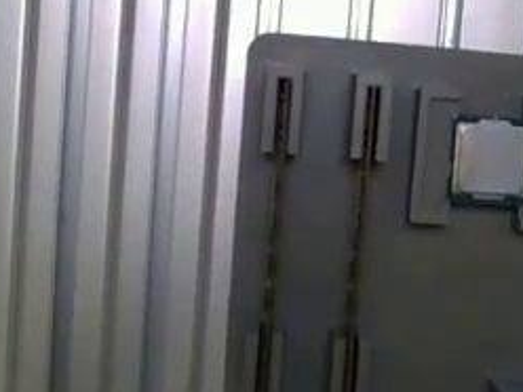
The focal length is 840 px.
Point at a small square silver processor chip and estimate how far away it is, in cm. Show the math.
Location: (492, 150)
Edges: (489, 204), (495, 120)
Span in the image = √((495 - 489)² + (204 - 120)²) = 84 px
Actual span ≈ 3.6 cm
Distance from the camera = focal length × actual span / span in the image = 840 × 3.6 / 84 = 36.0 cm
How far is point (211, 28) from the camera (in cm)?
35.6
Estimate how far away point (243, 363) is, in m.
0.355
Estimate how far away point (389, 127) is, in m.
0.346
